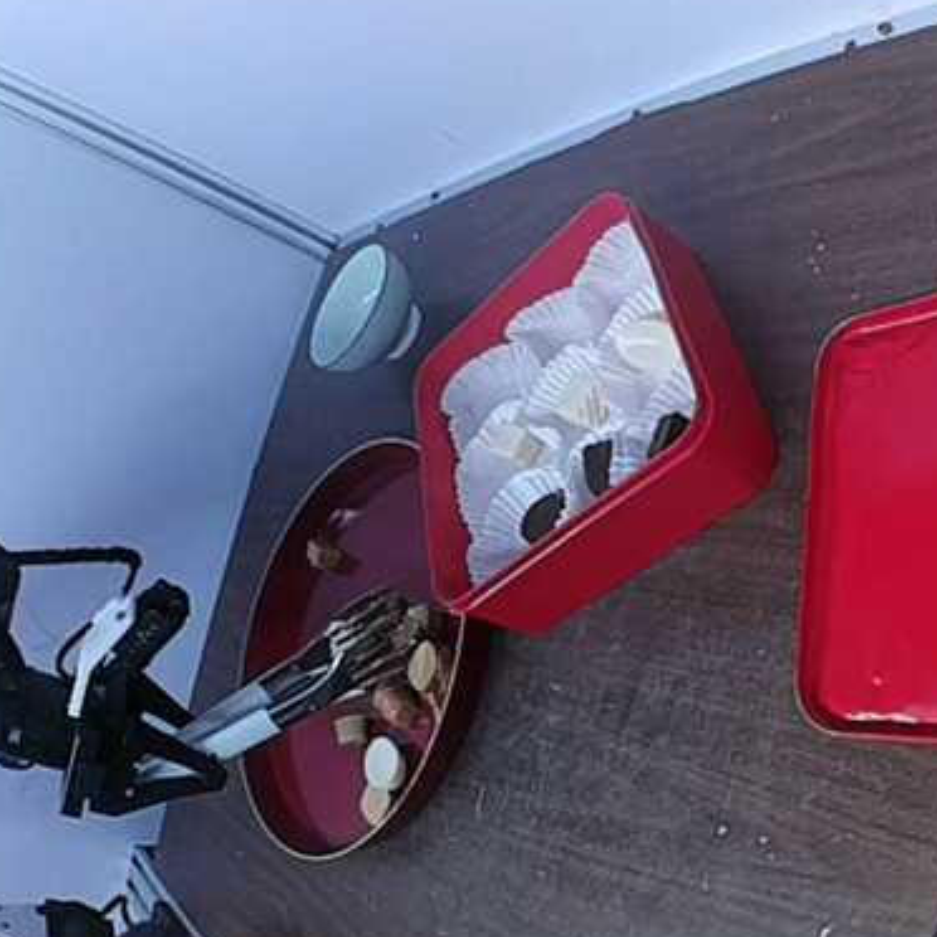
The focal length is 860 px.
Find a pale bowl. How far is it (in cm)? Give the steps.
Pixel: (363, 308)
Edge pixels: (342, 371), (397, 260)
Apparent span = √((397 − 342)² + (371 − 260)²) = 124 px
True span ≈ 9.7 cm
Distance from the camera = focal length × true span / apparent span = 860 × 9.7 / 124 = 67.3 cm
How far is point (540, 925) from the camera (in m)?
0.400
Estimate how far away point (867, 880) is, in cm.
29.0
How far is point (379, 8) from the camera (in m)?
0.543
